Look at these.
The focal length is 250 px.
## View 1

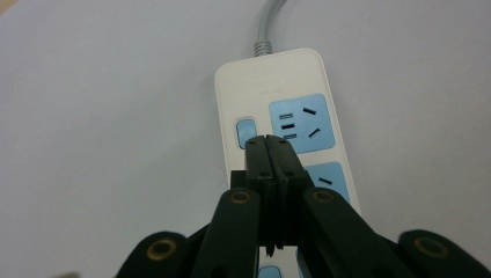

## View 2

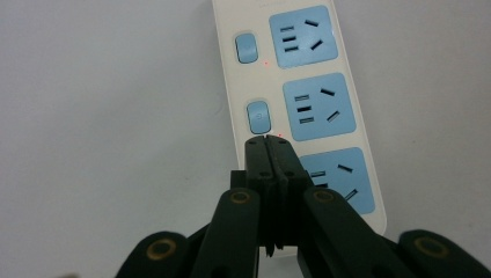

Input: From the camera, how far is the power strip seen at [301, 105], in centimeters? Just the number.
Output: 13.8
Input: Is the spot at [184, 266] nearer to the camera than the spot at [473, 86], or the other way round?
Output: spot at [184, 266]
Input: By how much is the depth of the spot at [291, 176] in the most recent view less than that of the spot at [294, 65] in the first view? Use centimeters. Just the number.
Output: 7.9
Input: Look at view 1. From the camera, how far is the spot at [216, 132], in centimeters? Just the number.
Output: 18.6
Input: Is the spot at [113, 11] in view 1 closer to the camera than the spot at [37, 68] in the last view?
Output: nope
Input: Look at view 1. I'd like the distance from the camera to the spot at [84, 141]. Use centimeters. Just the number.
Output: 19.6
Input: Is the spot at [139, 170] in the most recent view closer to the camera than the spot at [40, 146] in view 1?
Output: yep
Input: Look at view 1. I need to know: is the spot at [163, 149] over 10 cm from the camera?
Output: yep
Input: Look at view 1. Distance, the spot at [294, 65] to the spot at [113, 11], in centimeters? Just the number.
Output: 17.4
